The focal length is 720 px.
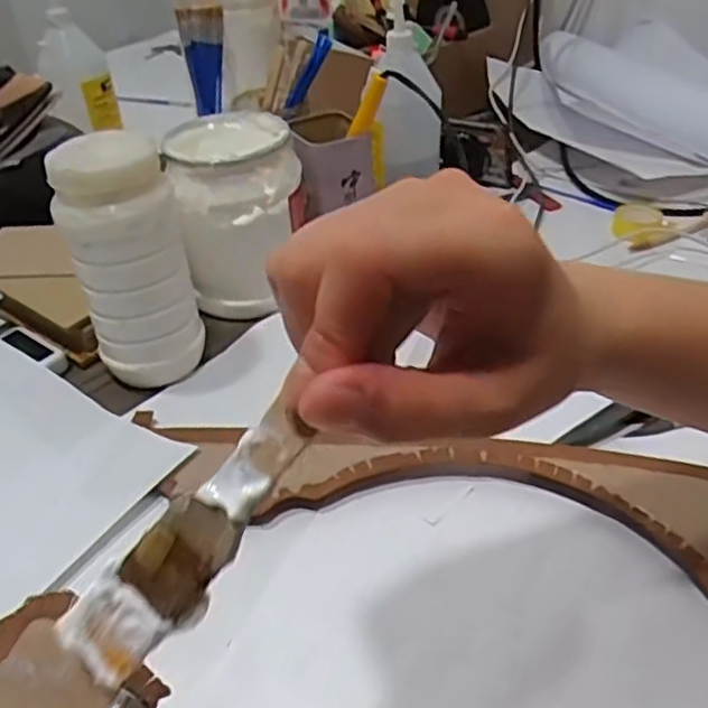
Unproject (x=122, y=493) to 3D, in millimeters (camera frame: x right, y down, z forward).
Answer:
(-157, 95, 490)

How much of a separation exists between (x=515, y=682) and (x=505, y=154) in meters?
0.585

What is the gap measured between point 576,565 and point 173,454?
271 mm

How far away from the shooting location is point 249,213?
576 millimetres

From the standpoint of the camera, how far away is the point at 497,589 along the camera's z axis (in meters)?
0.400

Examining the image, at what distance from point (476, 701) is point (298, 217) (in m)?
0.399

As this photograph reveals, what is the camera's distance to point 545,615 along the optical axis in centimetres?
38.4

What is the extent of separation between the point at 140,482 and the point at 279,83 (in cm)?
53.7

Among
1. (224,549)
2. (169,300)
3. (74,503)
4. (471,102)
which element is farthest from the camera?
(471,102)

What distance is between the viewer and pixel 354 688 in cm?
35.4

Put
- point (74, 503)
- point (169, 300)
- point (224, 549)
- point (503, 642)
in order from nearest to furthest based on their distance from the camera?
point (224, 549), point (503, 642), point (74, 503), point (169, 300)

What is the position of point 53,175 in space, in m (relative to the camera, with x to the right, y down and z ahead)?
(-0.194, -0.115, 0.465)

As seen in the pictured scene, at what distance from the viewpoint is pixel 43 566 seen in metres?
0.451

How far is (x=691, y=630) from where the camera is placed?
14.74 inches

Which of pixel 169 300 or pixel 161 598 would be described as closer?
pixel 161 598

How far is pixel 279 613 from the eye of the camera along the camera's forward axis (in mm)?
396

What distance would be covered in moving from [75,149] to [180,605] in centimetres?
38.6

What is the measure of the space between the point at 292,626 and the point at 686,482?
25.3 cm

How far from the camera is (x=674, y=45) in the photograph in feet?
3.691

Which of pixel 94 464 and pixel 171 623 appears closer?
pixel 171 623

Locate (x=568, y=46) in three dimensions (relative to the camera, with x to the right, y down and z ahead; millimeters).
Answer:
(328, -470, 1101)

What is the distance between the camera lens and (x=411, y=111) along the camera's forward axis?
726 millimetres

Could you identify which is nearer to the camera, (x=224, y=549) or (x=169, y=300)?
(x=224, y=549)
